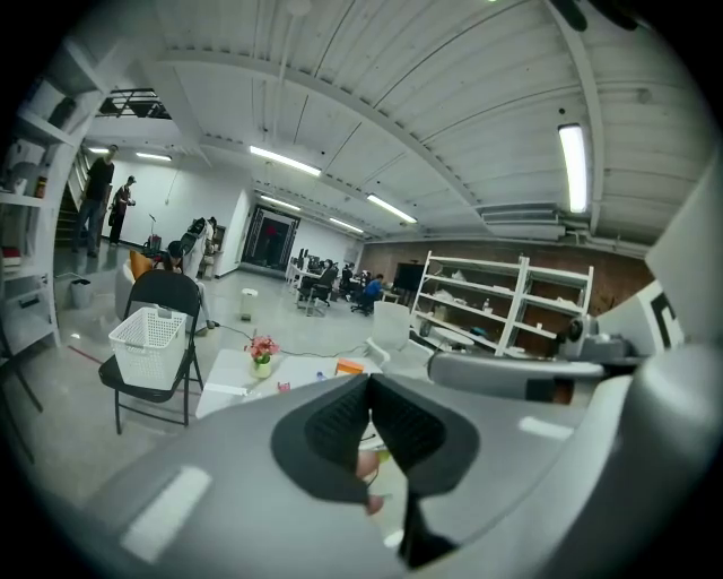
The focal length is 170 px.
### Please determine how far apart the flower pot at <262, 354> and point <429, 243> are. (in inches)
About 187.5 inches

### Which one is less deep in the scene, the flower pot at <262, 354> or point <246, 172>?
The flower pot at <262, 354>

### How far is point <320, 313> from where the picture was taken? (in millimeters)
About 3510 millimeters

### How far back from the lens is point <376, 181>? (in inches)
About 118.1 inches

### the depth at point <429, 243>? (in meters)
About 4.560 meters

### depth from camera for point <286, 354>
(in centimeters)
About 166.4 centimeters

